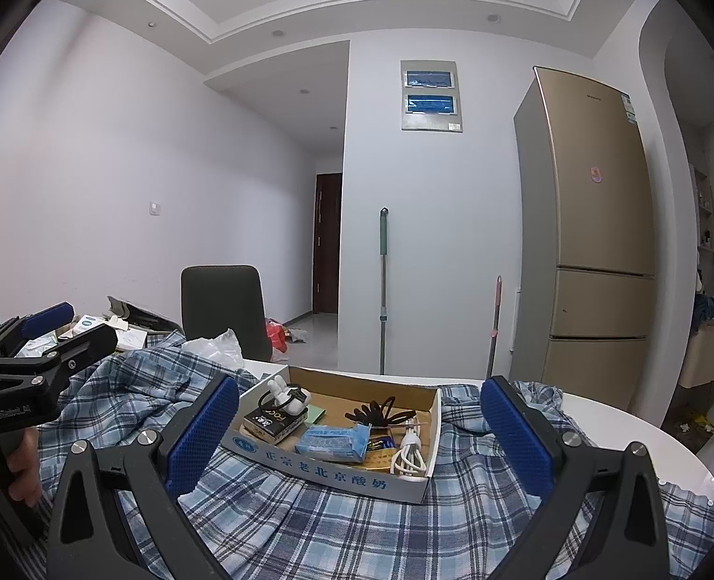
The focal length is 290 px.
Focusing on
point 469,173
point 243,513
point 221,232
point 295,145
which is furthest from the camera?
point 295,145

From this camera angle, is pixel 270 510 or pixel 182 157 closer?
pixel 270 510

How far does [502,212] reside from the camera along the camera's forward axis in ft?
4.19

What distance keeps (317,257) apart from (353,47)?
3229mm

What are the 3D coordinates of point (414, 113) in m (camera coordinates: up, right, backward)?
(0.961, 0.314, -1.327)

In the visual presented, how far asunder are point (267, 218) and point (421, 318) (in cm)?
226.6

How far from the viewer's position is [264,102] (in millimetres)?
2269

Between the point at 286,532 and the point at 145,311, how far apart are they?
1.911 feet

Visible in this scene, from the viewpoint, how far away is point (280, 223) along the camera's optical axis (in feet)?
10.86

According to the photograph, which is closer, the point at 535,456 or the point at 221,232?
the point at 535,456

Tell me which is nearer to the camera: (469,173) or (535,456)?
(535,456)

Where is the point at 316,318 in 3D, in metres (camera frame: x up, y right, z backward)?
(-0.419, -0.587, -4.164)

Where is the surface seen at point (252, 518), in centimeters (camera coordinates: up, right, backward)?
(-19.8, -9.0, -17.8)

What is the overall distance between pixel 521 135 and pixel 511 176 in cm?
23.3

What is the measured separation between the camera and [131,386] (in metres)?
0.32

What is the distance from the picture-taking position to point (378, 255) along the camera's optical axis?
57.44 inches

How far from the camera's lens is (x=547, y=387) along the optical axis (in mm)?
395

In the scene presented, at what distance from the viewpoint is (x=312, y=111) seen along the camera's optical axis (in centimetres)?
257.2

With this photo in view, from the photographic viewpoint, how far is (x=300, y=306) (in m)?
4.02

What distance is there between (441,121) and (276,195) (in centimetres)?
232.9

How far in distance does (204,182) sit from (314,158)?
8.196 ft

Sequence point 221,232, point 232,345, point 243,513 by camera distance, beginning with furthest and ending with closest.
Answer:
point 221,232 > point 232,345 > point 243,513

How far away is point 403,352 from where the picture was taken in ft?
4.81
